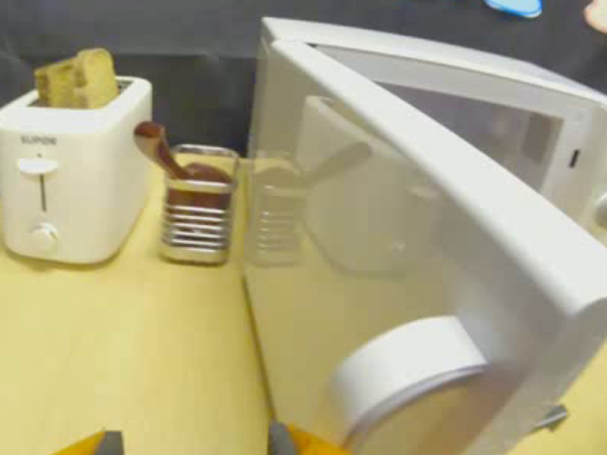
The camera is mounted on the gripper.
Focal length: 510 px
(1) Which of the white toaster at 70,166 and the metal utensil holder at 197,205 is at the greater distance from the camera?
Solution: metal utensil holder
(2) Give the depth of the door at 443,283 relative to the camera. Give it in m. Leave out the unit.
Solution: 0.155
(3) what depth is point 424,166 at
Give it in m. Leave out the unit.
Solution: 0.173
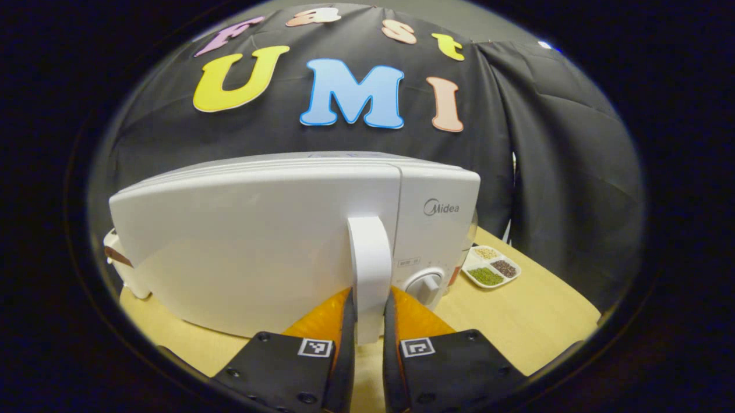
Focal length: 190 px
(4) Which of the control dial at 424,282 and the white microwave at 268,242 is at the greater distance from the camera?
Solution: control dial
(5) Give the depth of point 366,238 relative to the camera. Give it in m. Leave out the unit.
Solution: 0.099
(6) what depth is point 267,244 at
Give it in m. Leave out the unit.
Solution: 0.102
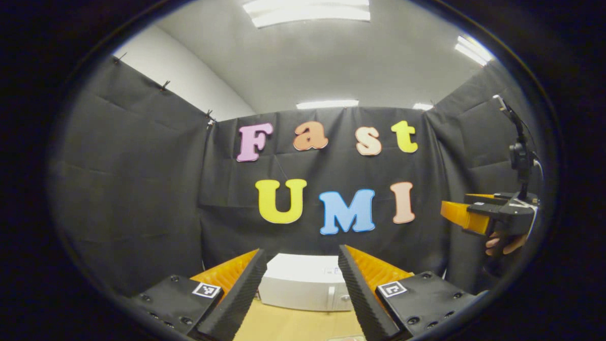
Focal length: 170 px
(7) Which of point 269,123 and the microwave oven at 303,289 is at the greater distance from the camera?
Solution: point 269,123
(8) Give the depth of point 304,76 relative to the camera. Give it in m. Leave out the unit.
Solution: 2.328
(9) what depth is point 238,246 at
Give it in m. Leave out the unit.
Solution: 0.984
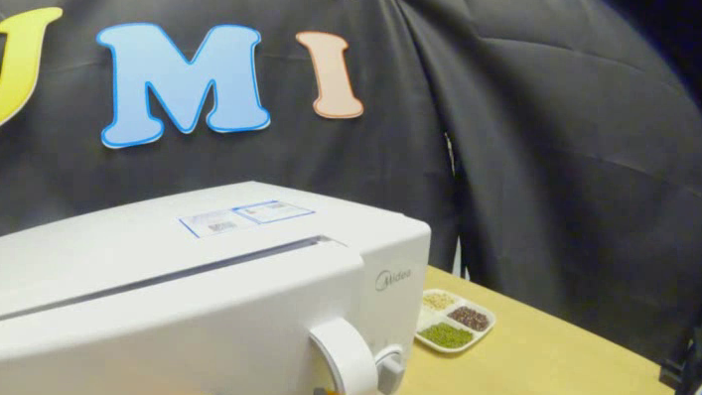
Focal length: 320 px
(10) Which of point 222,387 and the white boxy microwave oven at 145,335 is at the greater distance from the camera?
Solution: point 222,387
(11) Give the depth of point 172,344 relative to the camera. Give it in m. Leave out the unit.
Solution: 0.098
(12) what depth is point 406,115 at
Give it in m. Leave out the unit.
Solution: 0.977
